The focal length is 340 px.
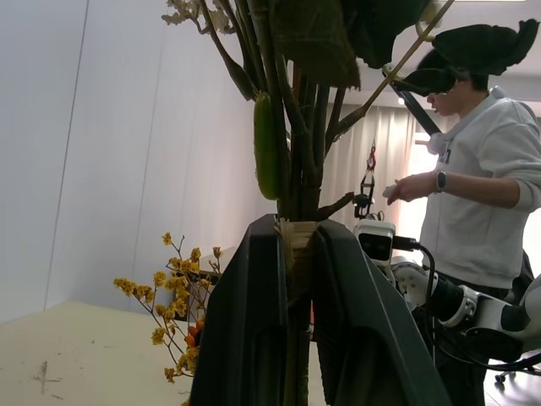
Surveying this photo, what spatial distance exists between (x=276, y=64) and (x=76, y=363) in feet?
2.064

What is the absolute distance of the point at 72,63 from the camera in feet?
2.399

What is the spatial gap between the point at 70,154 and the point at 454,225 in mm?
1130

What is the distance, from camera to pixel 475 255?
1.041m

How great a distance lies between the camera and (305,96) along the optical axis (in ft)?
0.293

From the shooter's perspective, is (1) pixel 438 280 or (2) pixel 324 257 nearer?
(2) pixel 324 257

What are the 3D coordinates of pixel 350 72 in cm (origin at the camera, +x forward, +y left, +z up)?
(8.5, -2.1, 3.4)

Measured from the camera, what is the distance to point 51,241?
29.30 inches

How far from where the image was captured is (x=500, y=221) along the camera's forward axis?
1.022 metres

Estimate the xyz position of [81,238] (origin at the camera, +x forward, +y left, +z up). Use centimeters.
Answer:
(82.2, 46.9, -8.7)

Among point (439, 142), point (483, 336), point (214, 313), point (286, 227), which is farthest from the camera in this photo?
point (439, 142)

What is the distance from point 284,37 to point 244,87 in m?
0.023

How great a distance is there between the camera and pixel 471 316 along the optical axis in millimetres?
431

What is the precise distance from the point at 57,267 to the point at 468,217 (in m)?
1.175

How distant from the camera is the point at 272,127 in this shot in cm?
8.8

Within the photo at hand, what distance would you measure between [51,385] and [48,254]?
35.4cm

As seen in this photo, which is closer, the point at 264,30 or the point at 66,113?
the point at 264,30

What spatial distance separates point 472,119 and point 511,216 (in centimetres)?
35.0

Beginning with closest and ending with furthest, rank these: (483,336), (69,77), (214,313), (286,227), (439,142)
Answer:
(214,313), (286,227), (483,336), (69,77), (439,142)

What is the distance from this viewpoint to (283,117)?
88mm

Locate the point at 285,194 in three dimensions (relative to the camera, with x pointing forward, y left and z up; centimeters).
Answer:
(9.5, -0.4, 0.2)

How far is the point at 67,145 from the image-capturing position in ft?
2.451

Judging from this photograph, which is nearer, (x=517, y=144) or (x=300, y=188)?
(x=300, y=188)
